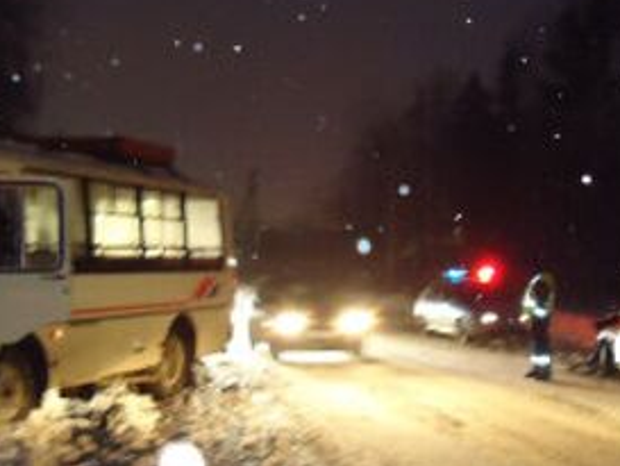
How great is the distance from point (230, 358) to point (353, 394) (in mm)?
6552

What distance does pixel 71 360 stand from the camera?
13.2 meters

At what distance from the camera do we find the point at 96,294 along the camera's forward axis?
44.8 feet

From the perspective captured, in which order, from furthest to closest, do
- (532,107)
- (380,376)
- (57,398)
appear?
(532,107), (380,376), (57,398)

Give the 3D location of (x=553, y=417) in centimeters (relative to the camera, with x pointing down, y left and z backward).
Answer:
(218, -287, -1448)

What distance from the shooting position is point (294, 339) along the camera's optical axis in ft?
72.3

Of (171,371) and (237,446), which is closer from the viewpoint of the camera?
(237,446)

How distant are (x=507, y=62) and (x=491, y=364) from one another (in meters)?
59.5

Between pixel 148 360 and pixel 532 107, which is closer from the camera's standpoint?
pixel 148 360

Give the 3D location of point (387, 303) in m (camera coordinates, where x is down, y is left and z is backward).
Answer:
(2.68, -2.94, -46.85)

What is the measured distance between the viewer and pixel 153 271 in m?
15.5

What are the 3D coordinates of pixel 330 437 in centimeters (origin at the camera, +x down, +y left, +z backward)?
(208, -21, -1251)

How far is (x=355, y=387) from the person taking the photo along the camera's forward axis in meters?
17.7

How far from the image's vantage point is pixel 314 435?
497 inches

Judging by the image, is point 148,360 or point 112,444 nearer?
point 112,444

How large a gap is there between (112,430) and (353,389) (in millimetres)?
5535

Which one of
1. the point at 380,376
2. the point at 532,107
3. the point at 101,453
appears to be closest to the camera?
the point at 101,453

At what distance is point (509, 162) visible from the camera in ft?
253

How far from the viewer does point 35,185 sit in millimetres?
11982

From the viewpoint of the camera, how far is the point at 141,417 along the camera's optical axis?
13734 mm

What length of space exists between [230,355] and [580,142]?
43039 millimetres

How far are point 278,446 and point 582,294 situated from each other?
166ft

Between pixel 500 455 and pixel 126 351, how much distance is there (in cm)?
509
